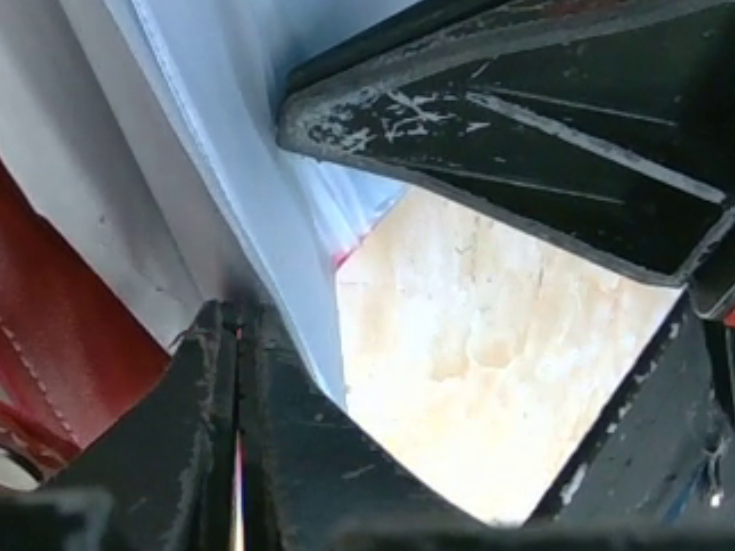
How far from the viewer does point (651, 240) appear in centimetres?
19.2

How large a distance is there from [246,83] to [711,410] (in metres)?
0.315

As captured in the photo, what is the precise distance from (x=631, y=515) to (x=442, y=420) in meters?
0.137

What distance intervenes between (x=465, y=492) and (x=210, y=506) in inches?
8.13

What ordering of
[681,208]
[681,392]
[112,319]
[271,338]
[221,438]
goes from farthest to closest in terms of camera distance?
1. [681,392]
2. [681,208]
3. [112,319]
4. [271,338]
5. [221,438]

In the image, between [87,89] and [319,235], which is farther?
[319,235]

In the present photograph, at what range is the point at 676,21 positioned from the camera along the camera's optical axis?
6.47 inches

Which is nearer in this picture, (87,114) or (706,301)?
(87,114)

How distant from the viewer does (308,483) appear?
0.082 m

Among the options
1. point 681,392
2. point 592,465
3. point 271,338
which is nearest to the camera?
point 271,338

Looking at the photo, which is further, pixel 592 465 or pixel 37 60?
pixel 592 465

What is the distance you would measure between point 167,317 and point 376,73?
56mm

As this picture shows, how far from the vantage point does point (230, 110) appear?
164 millimetres

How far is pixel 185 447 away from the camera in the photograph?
0.296ft

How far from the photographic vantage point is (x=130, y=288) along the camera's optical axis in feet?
0.518

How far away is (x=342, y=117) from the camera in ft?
0.587

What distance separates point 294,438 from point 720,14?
111 millimetres

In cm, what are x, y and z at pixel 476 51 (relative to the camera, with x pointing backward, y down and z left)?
(-16.6, -3.8, -1.8)

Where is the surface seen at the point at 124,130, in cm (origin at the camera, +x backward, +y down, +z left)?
(-14.5, -2.2, 3.7)

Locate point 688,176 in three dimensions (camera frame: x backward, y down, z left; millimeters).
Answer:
(-177, -17, -54)

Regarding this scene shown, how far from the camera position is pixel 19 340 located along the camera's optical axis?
0.145m

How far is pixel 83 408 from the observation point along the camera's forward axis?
15.5 cm

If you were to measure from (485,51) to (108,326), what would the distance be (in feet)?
0.255
